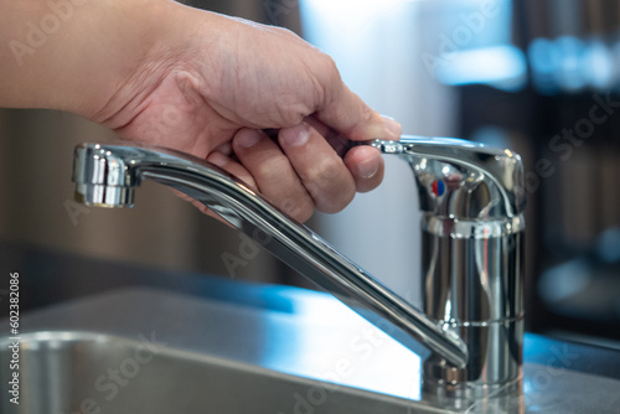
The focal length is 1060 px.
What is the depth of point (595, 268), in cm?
60.2
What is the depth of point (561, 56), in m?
0.60
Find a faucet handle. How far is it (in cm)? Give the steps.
Pixel: (461, 176)
Endpoints: (352, 143), (525, 200)
Size in pixels = √((525 - 352)² + (200 - 143)²) = 182 px
True size ≈ 8.5 cm
Depth = focal length × true size / size in pixels = 1060 × 8.5 / 182 = 49.5 cm
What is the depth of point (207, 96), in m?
0.55
